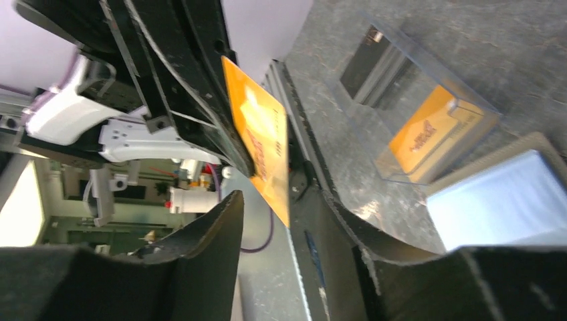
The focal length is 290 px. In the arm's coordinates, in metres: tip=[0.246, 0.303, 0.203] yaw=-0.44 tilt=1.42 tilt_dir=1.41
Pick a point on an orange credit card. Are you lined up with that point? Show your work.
Orange credit card: pixel (259, 112)
Where the gripper would land, going straight down: (479, 220)
Gap right in the picture ≈ 0.023 m (as if seen from straight overhead; perspective puts the point's pixel left of the landing spot)
Gap up in the picture ≈ 0.031 m
Picture right, in the arm's axes = (cos(yaw), sin(yaw)) = (cos(-0.44), sin(-0.44)) = (0.905, -0.426)
Picture up, in the arm's axes = (-sin(yaw), cos(yaw)) = (0.426, 0.905)
Move = gap right · picture right + gap up · picture up = 0.023 · (0.905, -0.426) + 0.031 · (0.426, 0.905) = (0.034, 0.018) m
New position = tip + move = (0.246, 0.303) + (0.034, 0.018) = (0.280, 0.321) m
Distance to move = √(0.034² + 0.018²) = 0.038 m
Lined up (within 0.02 m)? 0.038 ≥ 0.02, so no
